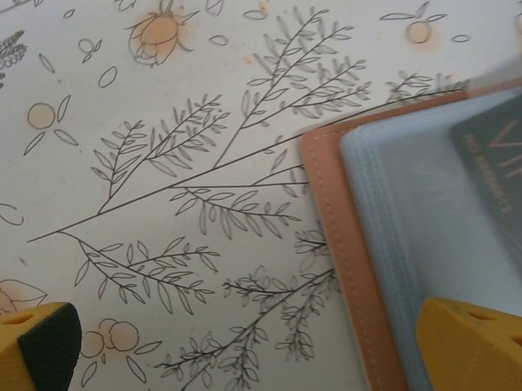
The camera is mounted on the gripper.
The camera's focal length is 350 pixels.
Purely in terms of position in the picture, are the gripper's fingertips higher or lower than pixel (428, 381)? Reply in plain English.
In the picture, the gripper's fingertips appear higher than pixel (428, 381).

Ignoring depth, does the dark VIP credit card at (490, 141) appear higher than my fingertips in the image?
Yes.

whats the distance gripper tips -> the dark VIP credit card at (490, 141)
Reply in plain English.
The dark VIP credit card at (490, 141) lies roughly 0.089 meters from the fingertips.

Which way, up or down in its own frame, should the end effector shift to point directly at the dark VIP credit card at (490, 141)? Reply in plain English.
For pointing at the dark VIP credit card at (490, 141), the required vertical shift in the end effector's frame is up.

